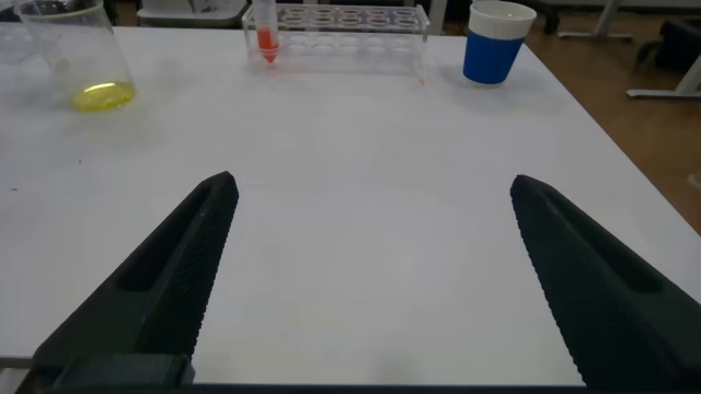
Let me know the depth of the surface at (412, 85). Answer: about 48.3 centimeters
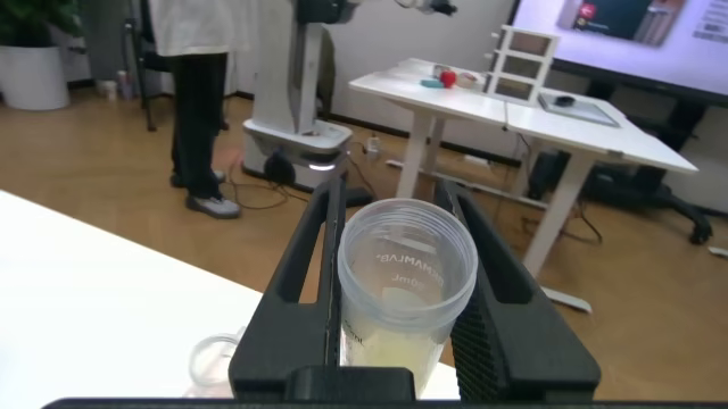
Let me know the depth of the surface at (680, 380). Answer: about 132.4 centimeters
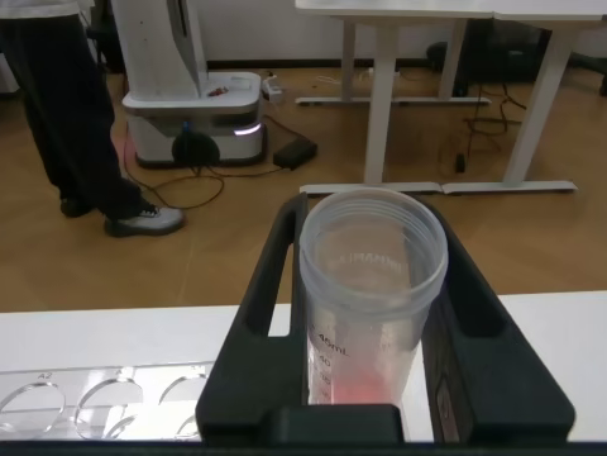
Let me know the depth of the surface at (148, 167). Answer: about 187.2 centimeters
